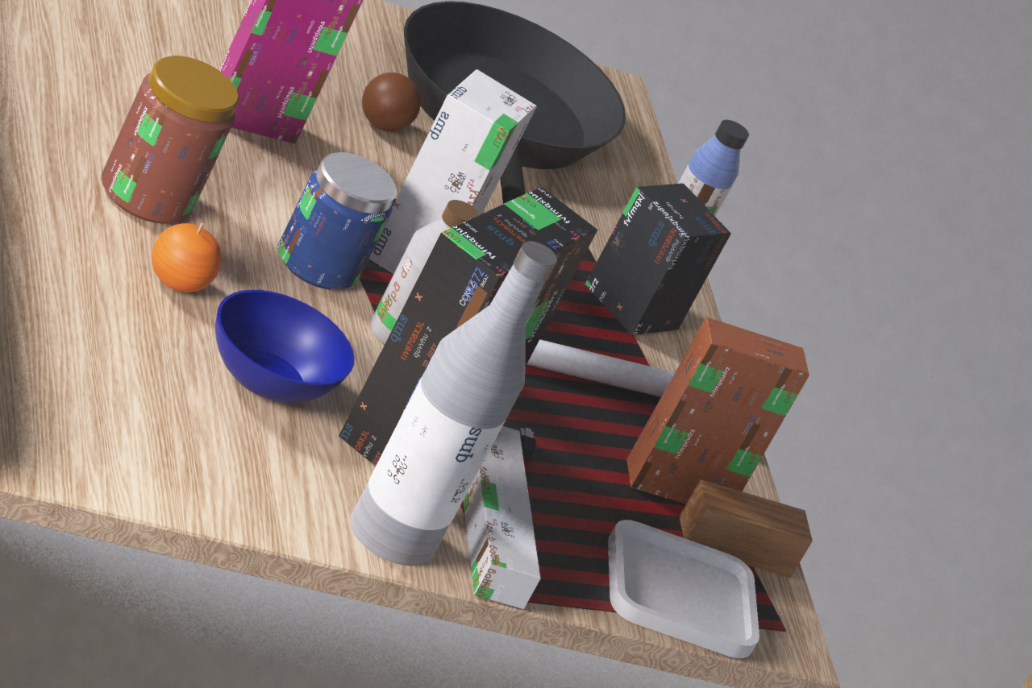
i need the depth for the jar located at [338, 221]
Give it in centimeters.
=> 343 centimeters.
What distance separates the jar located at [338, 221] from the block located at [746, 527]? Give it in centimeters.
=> 45 centimeters.
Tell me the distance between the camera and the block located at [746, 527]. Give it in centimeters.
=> 338 centimeters.
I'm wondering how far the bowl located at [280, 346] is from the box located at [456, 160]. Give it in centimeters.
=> 25 centimeters.
